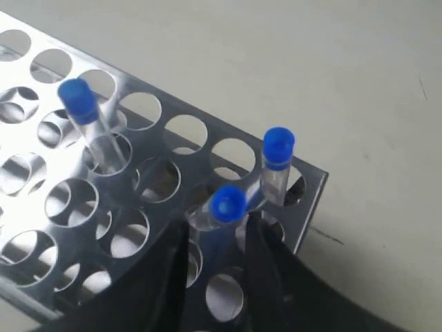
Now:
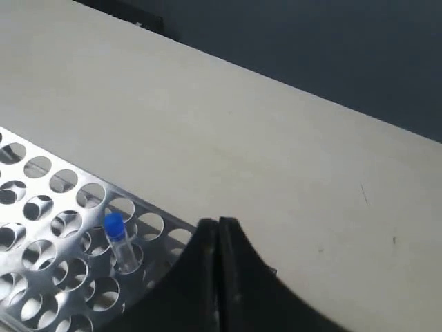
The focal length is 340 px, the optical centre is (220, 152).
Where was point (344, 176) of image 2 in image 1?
[397, 66]
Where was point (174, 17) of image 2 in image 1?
out of view
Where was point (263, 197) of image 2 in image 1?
[292, 91]
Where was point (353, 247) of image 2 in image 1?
[406, 153]
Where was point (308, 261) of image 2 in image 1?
[349, 169]
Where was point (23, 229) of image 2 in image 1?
out of view
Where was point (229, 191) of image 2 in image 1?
[248, 84]
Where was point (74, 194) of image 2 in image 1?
[28, 65]
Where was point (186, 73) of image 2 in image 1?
out of view
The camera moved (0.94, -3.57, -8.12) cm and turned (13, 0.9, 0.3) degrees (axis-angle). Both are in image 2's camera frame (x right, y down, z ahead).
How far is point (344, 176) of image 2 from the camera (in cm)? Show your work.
Same point in image 1: (397, 66)
Lens distortion: small
Without the rotation = (397, 66) rotated by (-13, -0.9, -0.3) degrees = (385, 144)
Parallax in x = 385 − 344 = 41 px
Pixels from centre = 385 − 220 = 165 px
Depth = (focal length × move right − pixels from centre × move ahead) / parallax = (340 × 0.94 − 165 × (-8.12)) / 41 = (319.6 − (-1339.8)) / 41 = 1659.4 / 41 = 40.5 cm
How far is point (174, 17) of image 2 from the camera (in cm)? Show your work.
Same point in image 1: out of view, so can't triangulate
Estimated depth ≈ 94.3 cm
